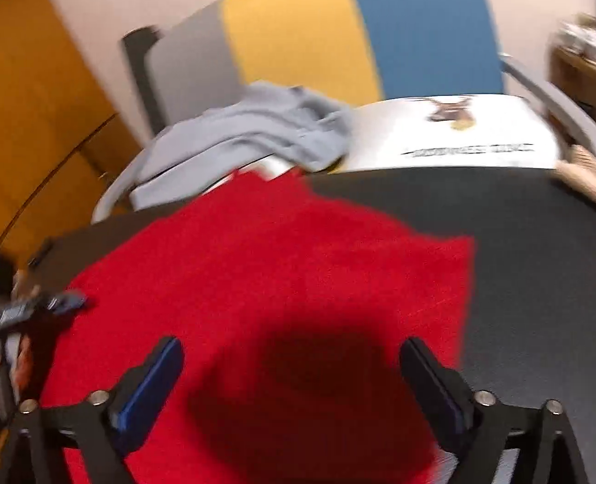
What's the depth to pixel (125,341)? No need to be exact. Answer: Looks like 25cm.
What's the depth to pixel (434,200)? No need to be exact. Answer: Looks like 26cm.
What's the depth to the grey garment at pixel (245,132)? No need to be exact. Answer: Looks like 63cm.
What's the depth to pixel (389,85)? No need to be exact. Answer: Looks like 65cm.
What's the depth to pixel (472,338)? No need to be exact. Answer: Looks like 16cm.
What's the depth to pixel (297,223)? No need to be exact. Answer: Looks like 27cm.
